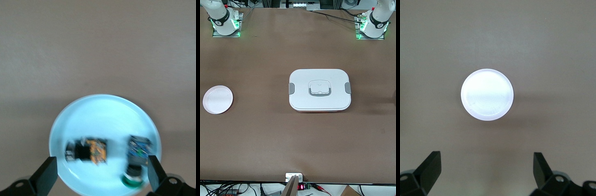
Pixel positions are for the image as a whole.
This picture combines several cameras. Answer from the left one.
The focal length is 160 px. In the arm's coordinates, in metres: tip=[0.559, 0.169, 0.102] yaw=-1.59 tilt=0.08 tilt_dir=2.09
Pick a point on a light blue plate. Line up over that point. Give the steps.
Light blue plate: at (104, 116)
Where the gripper would land: (111, 127)
Error right in the picture ~ -0.012 m
Error up in the picture ~ 0.020 m
Picture right, in the arm's axes = (cos(yaw), sin(yaw)) = (cos(-1.59), sin(-1.59)) = (-0.019, -1.000)
Picture up, in the arm's axes = (-sin(yaw), cos(yaw)) = (1.000, -0.019)
Move = error right * picture right + error up * picture up = -0.012 * (-0.019, -1.000) + 0.020 * (1.000, -0.019) = (0.020, 0.012) m
New position = tip + move = (0.559, 0.169) + (0.020, 0.012) = (0.579, 0.181) m
Length of the move = sqrt(0.020**2 + 0.012**2) = 0.023 m
Lined up to begin with (within 0.02 m)? 0.023 >= 0.02, so no
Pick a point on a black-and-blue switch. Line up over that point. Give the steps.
Black-and-blue switch: at (139, 148)
Where the gripper would land: (111, 127)
Error right in the picture ~ 0.047 m
Error up in the picture ~ -0.026 m
Picture right, in the arm's axes = (cos(yaw), sin(yaw)) = (cos(-1.59), sin(-1.59)) = (-0.019, -1.000)
Picture up, in the arm's axes = (-sin(yaw), cos(yaw)) = (1.000, -0.019)
Move = error right * picture right + error up * picture up = 0.047 * (-0.019, -1.000) + (-0.026) * (1.000, -0.019) = (-0.027, -0.047) m
New position = tip + move = (0.559, 0.169) + (-0.027, -0.047) = (0.532, 0.122) m
Length of the move = sqrt((-0.027)**2 + (-0.047)**2) = 0.054 m
Lined up to begin with (within 0.02 m)? 0.054 >= 0.02, so no
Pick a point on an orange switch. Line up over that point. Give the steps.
Orange switch: at (88, 149)
Where the gripper would land: (111, 127)
Error right in the picture ~ -0.033 m
Error up in the picture ~ -0.027 m
Picture right, in the arm's axes = (cos(yaw), sin(yaw)) = (cos(-1.59), sin(-1.59)) = (-0.019, -1.000)
Picture up, in the arm's axes = (-sin(yaw), cos(yaw)) = (1.000, -0.019)
Move = error right * picture right + error up * picture up = -0.033 * (-0.019, -1.000) + (-0.027) * (1.000, -0.019) = (-0.026, 0.034) m
New position = tip + move = (0.559, 0.169) + (-0.026, 0.034) = (0.533, 0.203) m
Length of the move = sqrt((-0.026)**2 + 0.034**2) = 0.043 m
Lined up to begin with (within 0.02 m)? 0.043 >= 0.02, so no
